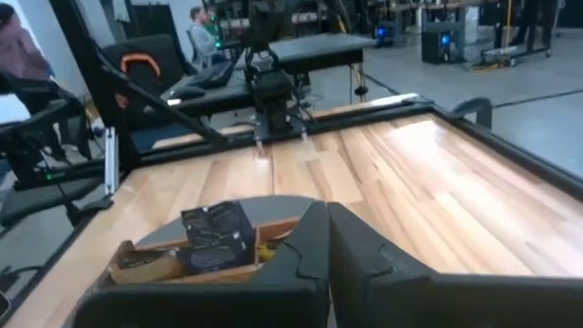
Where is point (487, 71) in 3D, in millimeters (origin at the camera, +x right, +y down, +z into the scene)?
(2557, -1203, 4095)

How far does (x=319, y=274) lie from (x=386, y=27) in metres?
6.243

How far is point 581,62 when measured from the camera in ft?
12.242

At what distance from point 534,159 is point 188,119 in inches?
26.00

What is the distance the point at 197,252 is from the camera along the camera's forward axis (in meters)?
0.325

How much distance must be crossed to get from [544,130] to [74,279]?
3.015 meters

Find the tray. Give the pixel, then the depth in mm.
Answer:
(229,275), 320 mm

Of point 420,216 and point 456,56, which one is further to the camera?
point 456,56

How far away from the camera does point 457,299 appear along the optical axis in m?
0.036

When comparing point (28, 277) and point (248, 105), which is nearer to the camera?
point (28, 277)

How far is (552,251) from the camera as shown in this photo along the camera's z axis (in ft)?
1.103

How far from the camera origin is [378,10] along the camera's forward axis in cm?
526.8

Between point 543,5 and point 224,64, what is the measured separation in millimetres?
4978

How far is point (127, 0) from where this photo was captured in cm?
475.3

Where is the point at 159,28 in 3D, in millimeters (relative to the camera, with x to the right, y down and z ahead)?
(-1974, -2036, 4786)

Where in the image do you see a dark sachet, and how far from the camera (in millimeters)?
[217, 235], 334 millimeters

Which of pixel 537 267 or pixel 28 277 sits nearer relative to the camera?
pixel 537 267

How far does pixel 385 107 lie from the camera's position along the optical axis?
2.609 ft

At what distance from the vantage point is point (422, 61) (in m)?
5.103
